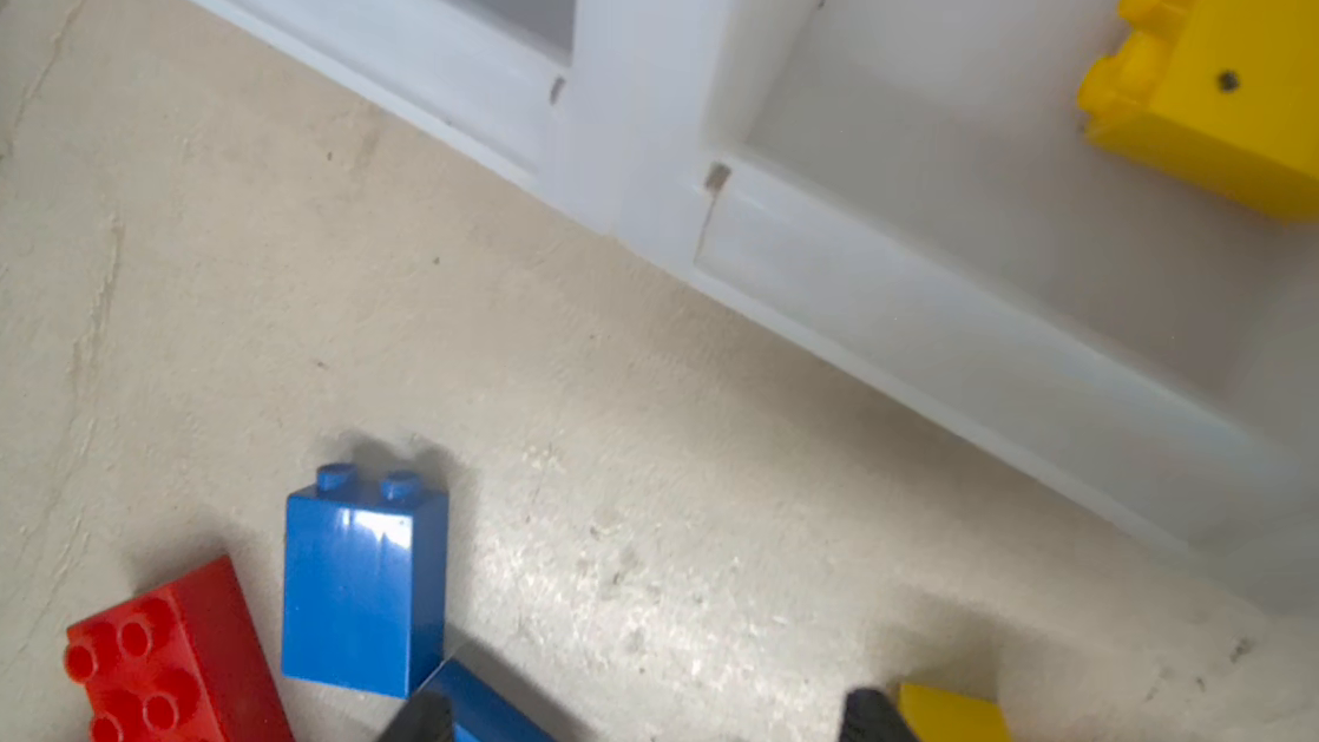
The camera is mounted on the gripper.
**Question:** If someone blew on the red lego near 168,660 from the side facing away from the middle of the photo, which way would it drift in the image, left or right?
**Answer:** Right

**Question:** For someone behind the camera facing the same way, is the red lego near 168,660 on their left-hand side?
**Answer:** Yes

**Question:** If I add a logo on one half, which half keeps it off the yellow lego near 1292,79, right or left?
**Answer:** Left

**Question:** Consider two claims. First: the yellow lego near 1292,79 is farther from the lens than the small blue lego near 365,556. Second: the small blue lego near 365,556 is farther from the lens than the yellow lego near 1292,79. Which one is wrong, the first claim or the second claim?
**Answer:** The first claim

